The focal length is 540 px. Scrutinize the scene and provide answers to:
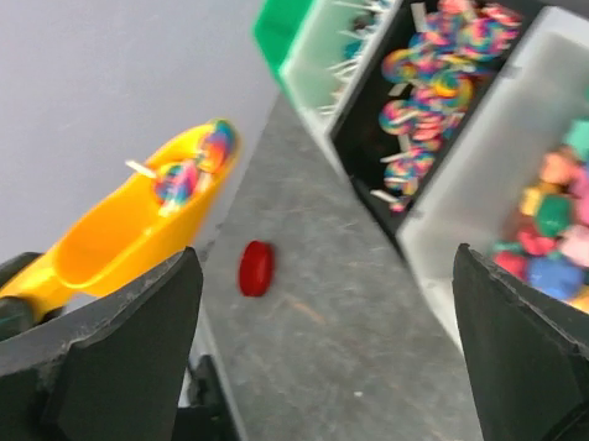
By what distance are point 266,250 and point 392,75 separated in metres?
0.29

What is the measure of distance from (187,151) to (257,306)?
37.5 centimetres

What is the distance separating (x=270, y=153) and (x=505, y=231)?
38.6 cm

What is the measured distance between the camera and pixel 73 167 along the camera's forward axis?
722 mm

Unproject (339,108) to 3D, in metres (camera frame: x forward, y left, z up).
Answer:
(0.384, -0.033, 0.082)

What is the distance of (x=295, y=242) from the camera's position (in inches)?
22.02

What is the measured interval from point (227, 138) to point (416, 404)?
9.65 inches

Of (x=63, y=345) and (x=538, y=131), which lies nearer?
(x=63, y=345)

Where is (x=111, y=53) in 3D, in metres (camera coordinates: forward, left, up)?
(0.662, 0.222, 0.205)

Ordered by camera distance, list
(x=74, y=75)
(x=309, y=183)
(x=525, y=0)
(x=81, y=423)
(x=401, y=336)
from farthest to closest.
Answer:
(x=74, y=75) → (x=309, y=183) → (x=401, y=336) → (x=525, y=0) → (x=81, y=423)

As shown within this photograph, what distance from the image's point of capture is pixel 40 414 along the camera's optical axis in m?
0.07

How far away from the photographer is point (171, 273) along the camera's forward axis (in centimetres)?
12.3

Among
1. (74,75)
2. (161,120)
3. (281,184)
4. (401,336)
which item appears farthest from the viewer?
(161,120)

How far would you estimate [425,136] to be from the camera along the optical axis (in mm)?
380

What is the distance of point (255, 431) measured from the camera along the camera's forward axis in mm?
551

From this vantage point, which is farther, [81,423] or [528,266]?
[528,266]

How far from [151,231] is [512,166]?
190mm

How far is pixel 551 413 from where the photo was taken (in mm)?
81

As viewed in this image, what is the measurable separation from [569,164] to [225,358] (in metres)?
0.47

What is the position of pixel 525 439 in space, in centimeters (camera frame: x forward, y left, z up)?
(9.3, -4.1, -3.9)

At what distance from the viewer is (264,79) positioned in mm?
742

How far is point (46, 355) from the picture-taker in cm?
8.0

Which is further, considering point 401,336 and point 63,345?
point 401,336
